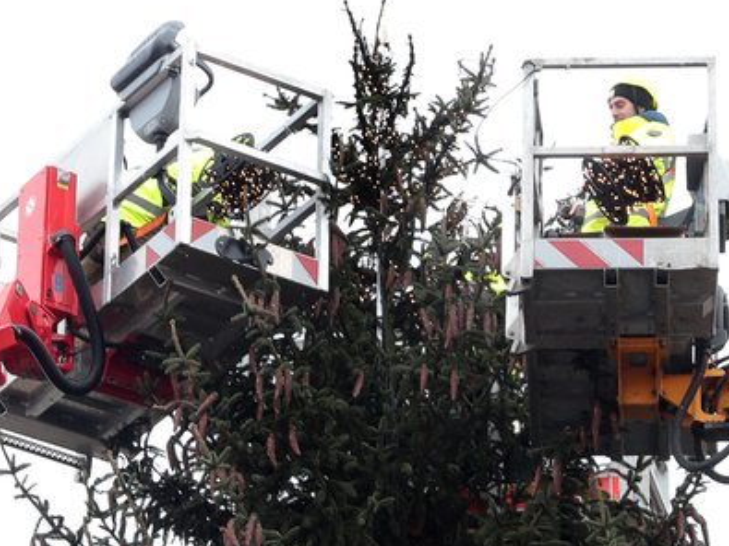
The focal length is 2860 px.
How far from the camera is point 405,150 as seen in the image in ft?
59.7

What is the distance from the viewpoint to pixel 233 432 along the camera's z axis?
17.6 m

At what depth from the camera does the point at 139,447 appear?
751 inches

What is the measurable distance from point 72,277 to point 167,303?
2.20 ft

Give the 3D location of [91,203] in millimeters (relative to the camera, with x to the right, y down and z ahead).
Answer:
(-1744, -442, 18275)

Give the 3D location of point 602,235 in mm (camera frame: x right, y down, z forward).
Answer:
(1390, -221, 16706)

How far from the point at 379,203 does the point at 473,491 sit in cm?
195

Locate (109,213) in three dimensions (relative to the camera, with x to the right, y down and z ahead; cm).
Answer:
(-160, -38, 1796)

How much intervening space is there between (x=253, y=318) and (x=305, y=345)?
0.83m

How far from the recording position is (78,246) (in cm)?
1824

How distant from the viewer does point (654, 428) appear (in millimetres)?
17830

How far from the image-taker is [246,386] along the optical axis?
18.4 m

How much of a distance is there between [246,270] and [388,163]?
128 cm

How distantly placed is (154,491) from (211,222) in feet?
6.18

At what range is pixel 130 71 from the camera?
17911mm

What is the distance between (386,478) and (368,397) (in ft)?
2.03

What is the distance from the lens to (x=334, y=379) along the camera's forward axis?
1813 cm

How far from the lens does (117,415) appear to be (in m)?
19.2
